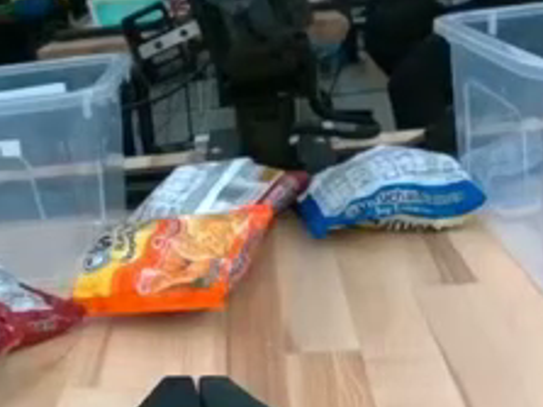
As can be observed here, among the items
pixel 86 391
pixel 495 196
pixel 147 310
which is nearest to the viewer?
pixel 86 391

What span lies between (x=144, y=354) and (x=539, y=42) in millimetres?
416

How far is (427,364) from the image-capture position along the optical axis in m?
0.46

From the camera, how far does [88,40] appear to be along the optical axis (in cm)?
217.0

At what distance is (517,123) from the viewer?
0.53 m

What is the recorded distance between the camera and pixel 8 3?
3.76 metres

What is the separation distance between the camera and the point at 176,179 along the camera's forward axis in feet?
2.26

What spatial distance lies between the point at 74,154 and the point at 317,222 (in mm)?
199

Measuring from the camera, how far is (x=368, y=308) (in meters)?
0.53

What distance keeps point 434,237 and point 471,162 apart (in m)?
0.08

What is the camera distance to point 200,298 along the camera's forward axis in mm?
508

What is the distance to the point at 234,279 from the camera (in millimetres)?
533

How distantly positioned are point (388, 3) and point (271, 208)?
178.0 cm

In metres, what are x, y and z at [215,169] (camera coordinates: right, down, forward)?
(-0.051, -0.029, 0.696)

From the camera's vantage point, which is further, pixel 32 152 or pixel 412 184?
pixel 412 184

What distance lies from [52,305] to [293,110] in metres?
0.31

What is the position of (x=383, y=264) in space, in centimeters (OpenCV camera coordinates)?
(7.8, 4.5, 59.7)

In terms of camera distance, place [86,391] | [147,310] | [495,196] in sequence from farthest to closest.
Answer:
[495,196] > [147,310] > [86,391]

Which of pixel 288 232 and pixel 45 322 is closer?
pixel 45 322

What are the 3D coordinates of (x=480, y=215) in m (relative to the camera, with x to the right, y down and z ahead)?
(0.160, 0.011, 0.663)

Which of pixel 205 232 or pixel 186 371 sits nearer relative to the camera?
pixel 186 371

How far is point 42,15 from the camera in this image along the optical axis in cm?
371.6

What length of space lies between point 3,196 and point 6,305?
0.439 feet
